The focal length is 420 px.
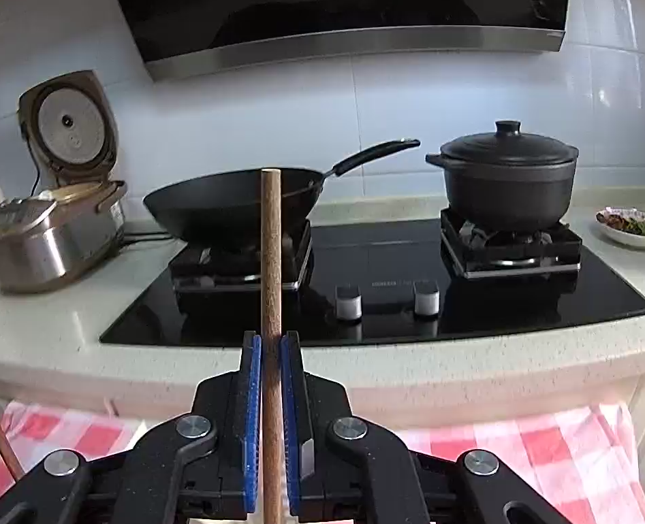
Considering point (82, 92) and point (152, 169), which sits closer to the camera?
point (82, 92)

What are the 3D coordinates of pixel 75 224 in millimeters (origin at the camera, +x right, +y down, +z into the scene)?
(-484, -72, 724)

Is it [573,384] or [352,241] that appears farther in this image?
[352,241]

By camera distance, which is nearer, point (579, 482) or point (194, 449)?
point (194, 449)

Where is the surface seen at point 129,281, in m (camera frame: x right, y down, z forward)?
(-0.361, 0.039, 0.731)

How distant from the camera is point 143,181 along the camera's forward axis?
0.98 metres

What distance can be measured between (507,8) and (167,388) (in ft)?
2.86

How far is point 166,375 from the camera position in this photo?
461mm

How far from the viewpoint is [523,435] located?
435mm

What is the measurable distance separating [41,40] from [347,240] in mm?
974

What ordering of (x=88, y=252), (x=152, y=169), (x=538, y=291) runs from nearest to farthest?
(x=538, y=291) < (x=88, y=252) < (x=152, y=169)

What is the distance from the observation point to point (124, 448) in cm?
45.9

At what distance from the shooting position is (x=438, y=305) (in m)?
0.52

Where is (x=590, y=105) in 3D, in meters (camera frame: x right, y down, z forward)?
(0.678, -0.369, 0.837)

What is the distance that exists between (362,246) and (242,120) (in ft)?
1.34

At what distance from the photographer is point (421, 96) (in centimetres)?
86.8

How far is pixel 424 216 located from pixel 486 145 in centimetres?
32.6

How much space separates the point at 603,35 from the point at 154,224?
1.26 m

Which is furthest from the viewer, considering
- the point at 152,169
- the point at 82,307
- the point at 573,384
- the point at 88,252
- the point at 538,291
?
the point at 152,169

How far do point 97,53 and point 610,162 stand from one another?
4.420 ft

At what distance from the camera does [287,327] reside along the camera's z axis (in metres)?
0.55

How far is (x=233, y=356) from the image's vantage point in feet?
1.62

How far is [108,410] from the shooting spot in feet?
1.69
